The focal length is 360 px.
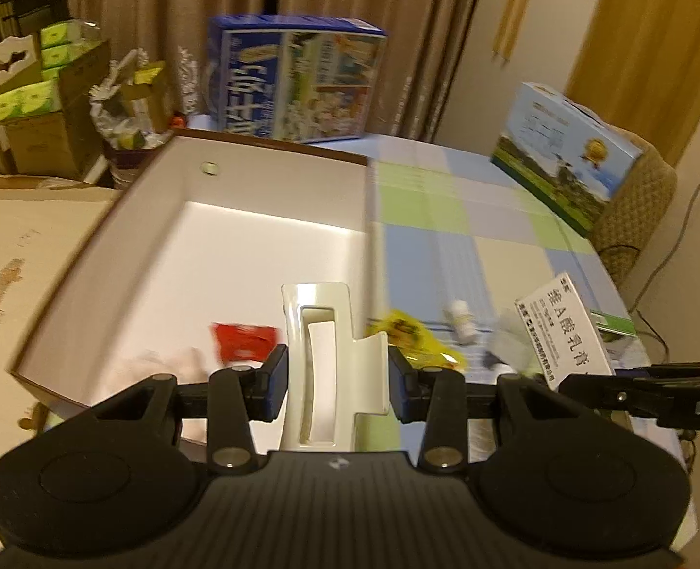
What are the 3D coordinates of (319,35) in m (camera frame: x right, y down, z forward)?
(-0.044, -0.375, 0.451)

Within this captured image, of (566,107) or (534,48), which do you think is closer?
(566,107)

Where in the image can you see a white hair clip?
[332,360]

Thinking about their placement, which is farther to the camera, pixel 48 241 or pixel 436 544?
pixel 48 241

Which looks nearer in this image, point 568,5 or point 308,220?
point 308,220

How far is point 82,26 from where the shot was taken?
0.762m

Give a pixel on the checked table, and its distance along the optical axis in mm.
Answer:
[469,228], 545 mm

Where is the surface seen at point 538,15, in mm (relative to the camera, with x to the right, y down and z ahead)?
(514, -705, 664)

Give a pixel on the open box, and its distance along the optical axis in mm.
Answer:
[269, 228], 456 mm

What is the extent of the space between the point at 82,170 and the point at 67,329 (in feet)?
3.243

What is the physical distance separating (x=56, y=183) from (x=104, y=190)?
217mm

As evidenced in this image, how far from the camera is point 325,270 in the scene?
431 millimetres

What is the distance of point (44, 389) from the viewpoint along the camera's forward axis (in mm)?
162

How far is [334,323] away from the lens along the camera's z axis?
0.149 m

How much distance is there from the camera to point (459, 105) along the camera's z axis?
1253 millimetres

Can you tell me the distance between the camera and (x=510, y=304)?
457 mm

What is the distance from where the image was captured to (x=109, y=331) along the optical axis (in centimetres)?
30.7

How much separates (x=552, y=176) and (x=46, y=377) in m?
0.810

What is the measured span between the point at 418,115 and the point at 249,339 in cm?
139.4

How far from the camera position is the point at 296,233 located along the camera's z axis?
0.461 metres
